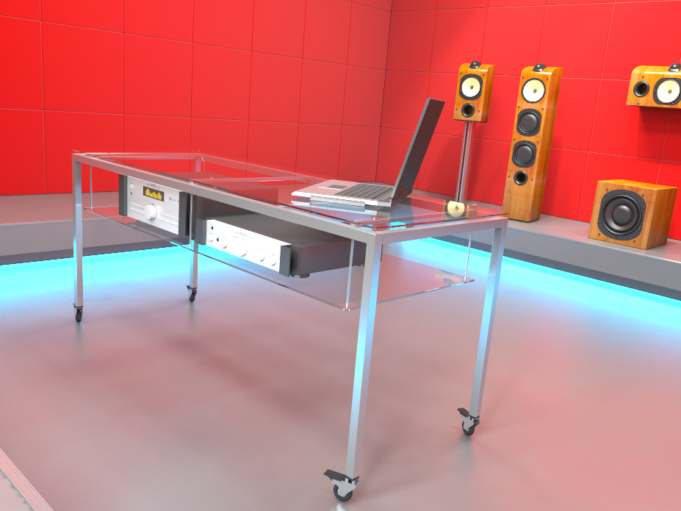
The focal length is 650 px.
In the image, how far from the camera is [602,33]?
4.48 m

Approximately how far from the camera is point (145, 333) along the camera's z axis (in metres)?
2.58

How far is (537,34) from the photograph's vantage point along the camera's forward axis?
481 cm

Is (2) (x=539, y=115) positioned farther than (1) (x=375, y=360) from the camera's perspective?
Yes

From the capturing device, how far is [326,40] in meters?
5.31

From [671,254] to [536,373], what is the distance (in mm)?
1793

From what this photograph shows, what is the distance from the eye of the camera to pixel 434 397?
7.25ft

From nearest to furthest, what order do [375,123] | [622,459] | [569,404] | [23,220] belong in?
[622,459] → [569,404] → [23,220] → [375,123]

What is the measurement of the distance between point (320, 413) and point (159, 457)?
20.6 inches

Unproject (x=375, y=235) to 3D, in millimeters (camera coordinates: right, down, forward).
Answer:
(77, -43, 1418)

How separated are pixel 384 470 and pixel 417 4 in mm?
4700

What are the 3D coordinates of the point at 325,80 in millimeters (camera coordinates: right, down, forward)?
(-126, -1441, 5391)

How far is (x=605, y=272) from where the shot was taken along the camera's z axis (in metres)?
3.83

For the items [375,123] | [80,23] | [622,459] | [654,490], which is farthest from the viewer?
[375,123]

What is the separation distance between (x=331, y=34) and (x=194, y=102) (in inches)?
55.7

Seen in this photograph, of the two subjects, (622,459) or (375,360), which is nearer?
(622,459)

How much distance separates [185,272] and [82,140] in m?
1.28

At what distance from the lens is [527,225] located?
435 cm

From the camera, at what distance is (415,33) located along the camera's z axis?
560cm

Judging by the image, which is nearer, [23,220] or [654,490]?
[654,490]

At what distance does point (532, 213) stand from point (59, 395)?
11.0 feet

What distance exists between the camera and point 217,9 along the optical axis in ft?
15.0

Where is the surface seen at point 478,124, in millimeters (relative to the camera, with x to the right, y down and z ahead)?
(1114, -1054, 5249)
